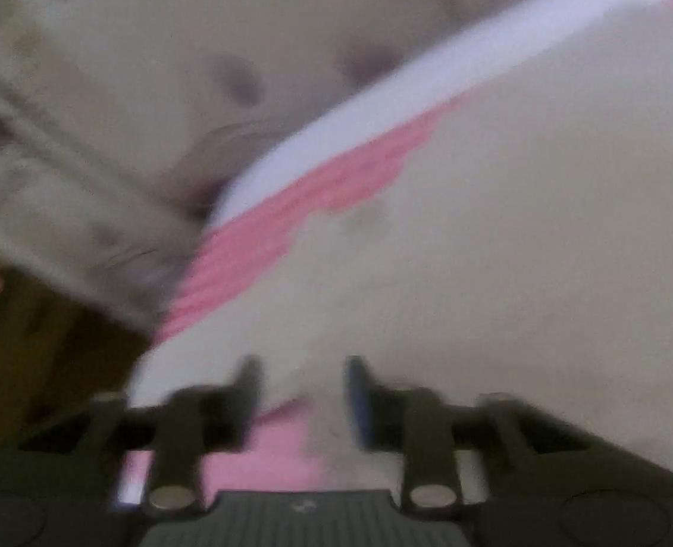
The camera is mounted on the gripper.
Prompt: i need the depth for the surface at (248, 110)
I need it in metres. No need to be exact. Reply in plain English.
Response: Seen from the camera, the surface at (248, 110) lies at a depth of 0.47 m.

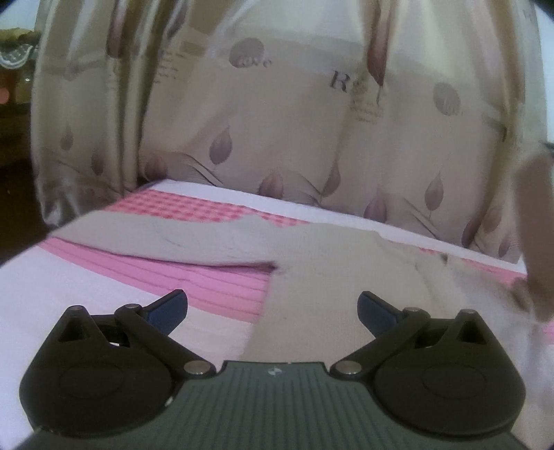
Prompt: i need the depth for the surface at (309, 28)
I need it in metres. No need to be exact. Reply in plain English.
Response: Seen from the camera, the surface at (309, 28) lies at a depth of 0.46 m.

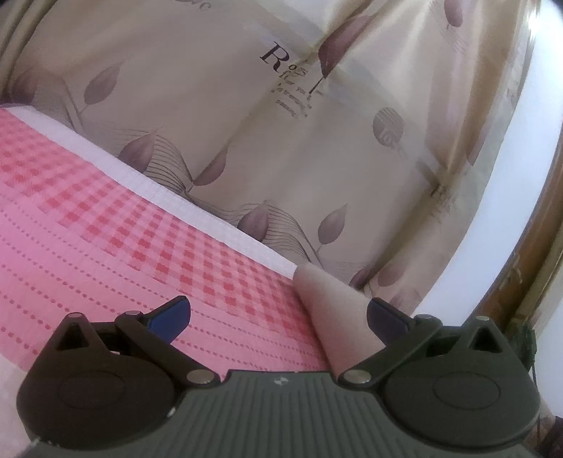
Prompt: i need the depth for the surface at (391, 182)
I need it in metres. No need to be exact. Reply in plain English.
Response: Seen from the camera, the surface at (391, 182) lies at a depth of 0.52 m.

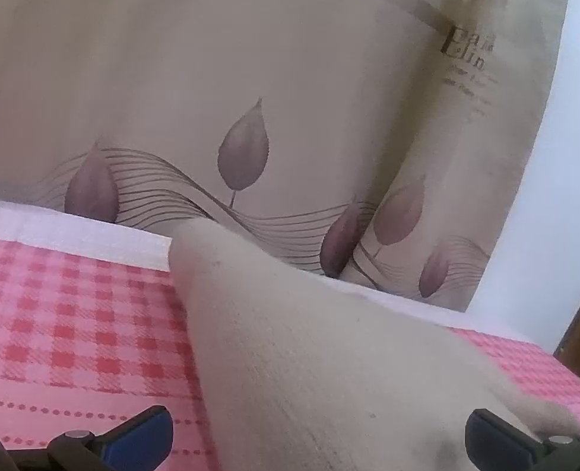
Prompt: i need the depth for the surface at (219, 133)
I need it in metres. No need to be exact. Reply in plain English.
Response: Seen from the camera, the surface at (219, 133) lies at a depth of 0.43 m.

